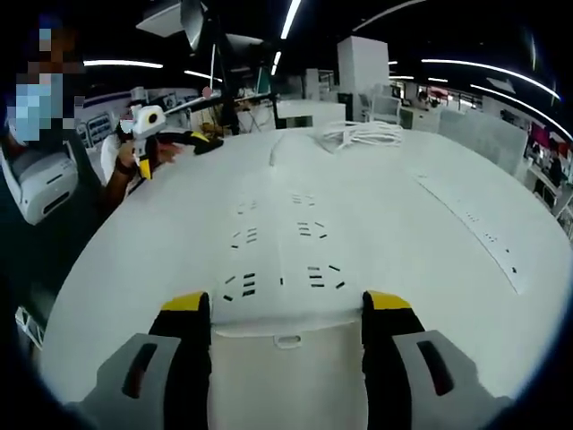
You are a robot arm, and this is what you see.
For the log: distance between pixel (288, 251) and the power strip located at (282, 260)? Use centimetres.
0.9cm
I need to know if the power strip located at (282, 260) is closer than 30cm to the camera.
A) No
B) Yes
B
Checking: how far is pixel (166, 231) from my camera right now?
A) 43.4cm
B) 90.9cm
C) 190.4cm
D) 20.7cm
D
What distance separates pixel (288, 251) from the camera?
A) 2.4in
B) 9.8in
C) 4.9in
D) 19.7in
C
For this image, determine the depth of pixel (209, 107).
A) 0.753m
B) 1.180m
A
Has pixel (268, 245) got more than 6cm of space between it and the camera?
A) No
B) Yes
B
